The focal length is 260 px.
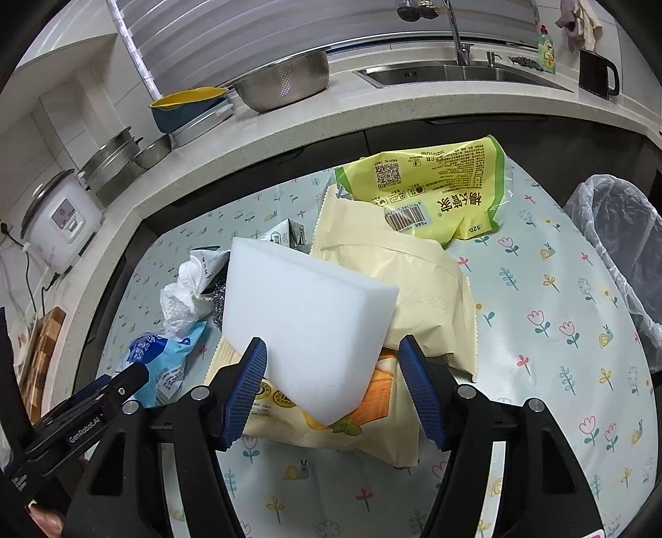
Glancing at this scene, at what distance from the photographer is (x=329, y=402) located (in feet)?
0.349

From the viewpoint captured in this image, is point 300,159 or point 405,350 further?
point 300,159

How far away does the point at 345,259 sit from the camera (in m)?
0.150

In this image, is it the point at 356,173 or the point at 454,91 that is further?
the point at 454,91

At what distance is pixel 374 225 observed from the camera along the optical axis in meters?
0.151

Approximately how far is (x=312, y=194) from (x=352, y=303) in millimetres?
263

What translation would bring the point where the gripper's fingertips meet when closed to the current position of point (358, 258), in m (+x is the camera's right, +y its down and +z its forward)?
(0.014, -0.048, 0.015)

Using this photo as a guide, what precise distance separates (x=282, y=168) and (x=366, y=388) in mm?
394

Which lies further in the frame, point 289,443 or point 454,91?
point 454,91

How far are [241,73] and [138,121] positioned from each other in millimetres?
469

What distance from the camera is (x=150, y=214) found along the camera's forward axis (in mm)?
444

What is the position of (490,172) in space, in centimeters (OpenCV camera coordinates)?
(13.6, -9.1, 17.7)

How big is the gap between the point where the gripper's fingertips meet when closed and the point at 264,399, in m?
0.052

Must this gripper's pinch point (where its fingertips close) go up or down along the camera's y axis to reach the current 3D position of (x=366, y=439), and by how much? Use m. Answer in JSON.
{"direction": "down", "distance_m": 0.045}

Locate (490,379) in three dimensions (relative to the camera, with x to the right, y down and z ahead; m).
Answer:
(0.104, 0.066, 0.137)

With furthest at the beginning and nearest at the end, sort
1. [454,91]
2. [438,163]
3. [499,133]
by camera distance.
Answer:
[499,133]
[454,91]
[438,163]

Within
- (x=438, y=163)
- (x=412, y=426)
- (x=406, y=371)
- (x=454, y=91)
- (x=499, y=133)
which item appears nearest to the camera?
(x=406, y=371)

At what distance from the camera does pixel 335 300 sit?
0.330ft

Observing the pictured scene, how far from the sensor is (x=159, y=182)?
1.496 feet

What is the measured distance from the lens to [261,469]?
5.58 inches

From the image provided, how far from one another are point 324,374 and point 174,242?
415mm

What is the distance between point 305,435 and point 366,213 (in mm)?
137

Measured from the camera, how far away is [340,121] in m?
0.352

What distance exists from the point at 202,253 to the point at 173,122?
691mm

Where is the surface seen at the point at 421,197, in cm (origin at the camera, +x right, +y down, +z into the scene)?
(7.5, -6.9, 20.1)

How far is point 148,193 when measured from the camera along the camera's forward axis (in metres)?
0.436

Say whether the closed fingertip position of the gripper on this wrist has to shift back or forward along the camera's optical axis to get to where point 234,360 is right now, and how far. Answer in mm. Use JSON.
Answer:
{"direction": "forward", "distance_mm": 36}
